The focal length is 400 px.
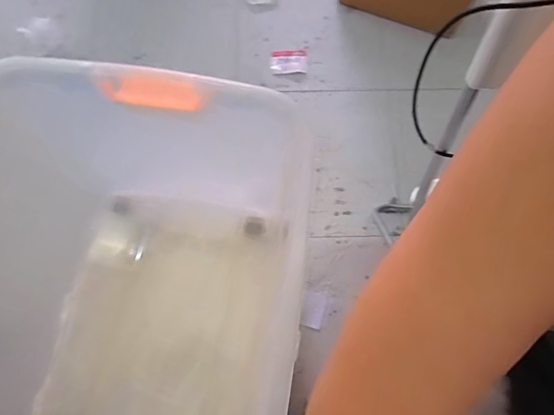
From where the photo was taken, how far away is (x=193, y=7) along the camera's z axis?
1312mm

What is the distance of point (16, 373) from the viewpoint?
112.3 centimetres

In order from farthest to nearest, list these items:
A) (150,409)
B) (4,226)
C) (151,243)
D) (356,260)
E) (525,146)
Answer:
1. (4,226)
2. (356,260)
3. (151,243)
4. (150,409)
5. (525,146)

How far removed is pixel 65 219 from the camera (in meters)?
1.322

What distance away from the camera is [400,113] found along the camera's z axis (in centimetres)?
119.3

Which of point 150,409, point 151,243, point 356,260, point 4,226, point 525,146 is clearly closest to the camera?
point 525,146

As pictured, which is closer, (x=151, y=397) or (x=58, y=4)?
(x=151, y=397)

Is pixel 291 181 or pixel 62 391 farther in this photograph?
pixel 291 181

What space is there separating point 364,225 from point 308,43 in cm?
62.6

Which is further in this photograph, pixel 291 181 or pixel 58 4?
pixel 58 4

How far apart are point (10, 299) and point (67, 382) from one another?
64.3cm

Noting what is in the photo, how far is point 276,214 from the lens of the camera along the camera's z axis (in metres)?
1.102

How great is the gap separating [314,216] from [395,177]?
272mm

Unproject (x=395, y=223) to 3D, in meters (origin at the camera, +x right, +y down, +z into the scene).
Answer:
(0.331, 0.045, 1.098)

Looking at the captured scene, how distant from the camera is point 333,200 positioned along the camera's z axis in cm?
113.6

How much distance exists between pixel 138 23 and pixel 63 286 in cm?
87.7

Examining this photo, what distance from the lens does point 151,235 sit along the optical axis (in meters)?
0.771

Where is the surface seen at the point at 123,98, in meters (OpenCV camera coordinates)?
(-0.201, -0.144, 0.528)

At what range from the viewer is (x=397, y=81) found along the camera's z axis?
123.6cm

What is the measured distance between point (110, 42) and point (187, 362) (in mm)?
1057

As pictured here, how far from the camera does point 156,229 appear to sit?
2.550ft

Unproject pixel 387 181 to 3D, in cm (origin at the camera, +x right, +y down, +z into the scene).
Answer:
(32.4, -7.5, 116.3)

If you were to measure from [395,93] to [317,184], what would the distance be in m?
0.378
